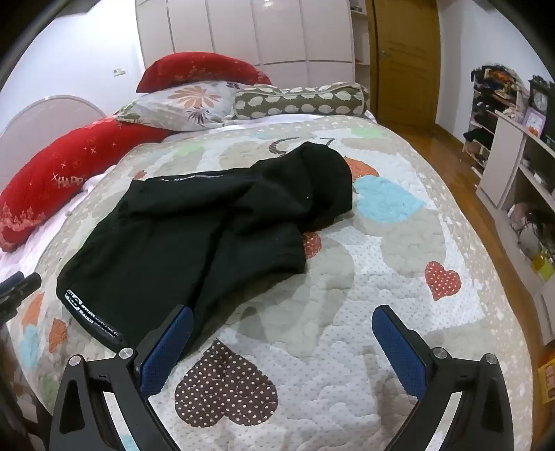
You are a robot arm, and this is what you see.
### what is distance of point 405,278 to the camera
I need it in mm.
Roughly 170 mm from the viewpoint.

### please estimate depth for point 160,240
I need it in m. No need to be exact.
I'd estimate 0.22 m.

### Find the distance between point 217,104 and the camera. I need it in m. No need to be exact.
Looks like 0.60 m.

